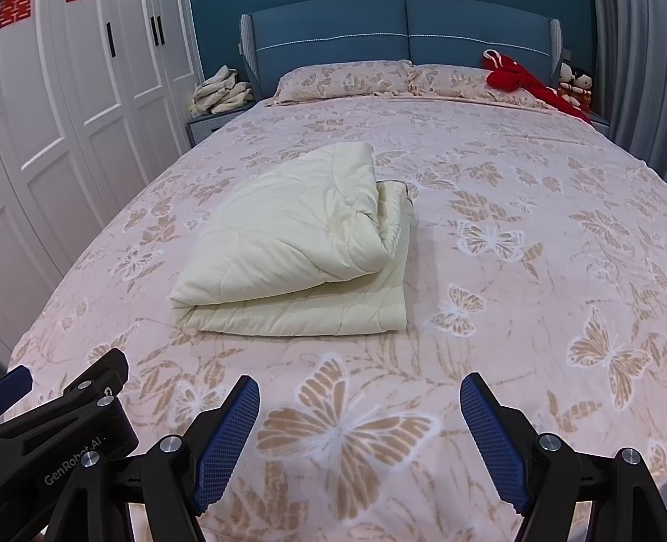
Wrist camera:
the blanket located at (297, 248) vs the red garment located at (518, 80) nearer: the blanket
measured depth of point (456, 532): 0.17 m
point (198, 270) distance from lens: 0.31 m
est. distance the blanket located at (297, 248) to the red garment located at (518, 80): 1.60 m
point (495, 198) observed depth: 0.51 m
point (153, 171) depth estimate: 1.53 m
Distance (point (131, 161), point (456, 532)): 1.85 m
